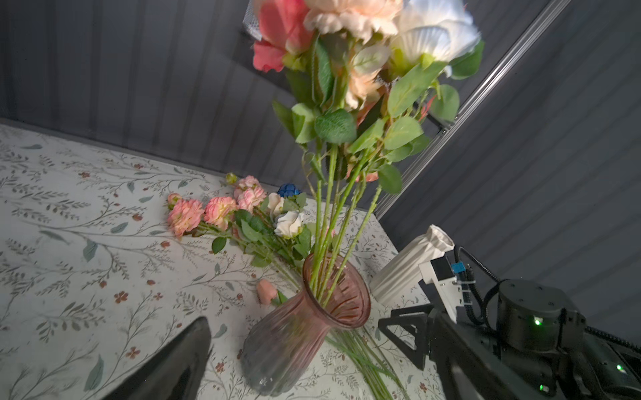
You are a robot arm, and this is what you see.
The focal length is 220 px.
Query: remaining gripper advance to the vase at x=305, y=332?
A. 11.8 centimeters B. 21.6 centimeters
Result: A
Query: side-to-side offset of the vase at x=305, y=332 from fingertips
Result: left 1.6 centimeters
